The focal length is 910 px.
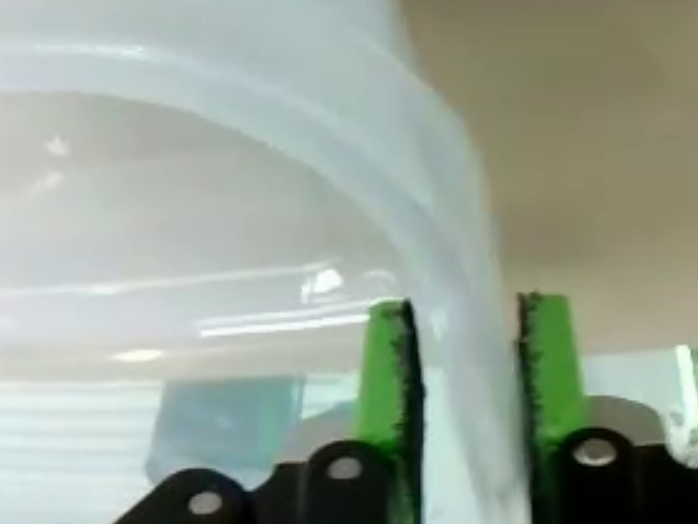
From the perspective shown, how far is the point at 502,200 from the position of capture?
0.227 metres

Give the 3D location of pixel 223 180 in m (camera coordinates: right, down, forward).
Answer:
(-0.031, -0.020, 0.222)

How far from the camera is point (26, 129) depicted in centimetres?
21.7

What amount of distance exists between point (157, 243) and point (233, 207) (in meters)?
0.028

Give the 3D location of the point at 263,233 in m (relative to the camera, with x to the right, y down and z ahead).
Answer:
(-0.022, -0.007, 0.234)

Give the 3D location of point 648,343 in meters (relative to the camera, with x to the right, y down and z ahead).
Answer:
(0.093, 0.027, 0.275)

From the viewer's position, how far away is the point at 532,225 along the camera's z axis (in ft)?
0.766

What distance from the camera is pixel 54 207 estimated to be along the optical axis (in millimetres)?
238

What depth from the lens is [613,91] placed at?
0.646 ft

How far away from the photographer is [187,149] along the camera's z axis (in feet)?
0.705

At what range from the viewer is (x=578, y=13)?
0.181m

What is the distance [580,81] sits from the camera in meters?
0.195

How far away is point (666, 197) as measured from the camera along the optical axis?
22.3 centimetres

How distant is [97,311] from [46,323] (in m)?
0.021
